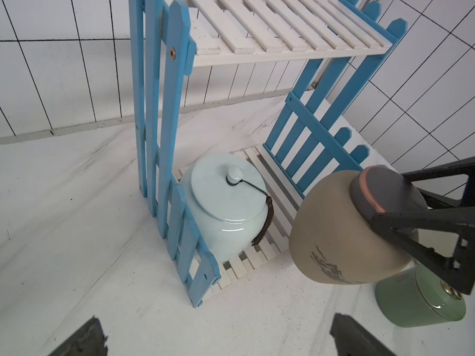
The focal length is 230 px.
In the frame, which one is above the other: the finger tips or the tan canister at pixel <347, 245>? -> The tan canister at pixel <347, 245>.
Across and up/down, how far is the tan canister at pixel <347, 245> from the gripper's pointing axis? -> 133 millimetres to the right, 57 millimetres down.
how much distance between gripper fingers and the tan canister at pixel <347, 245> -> About 188 millimetres.
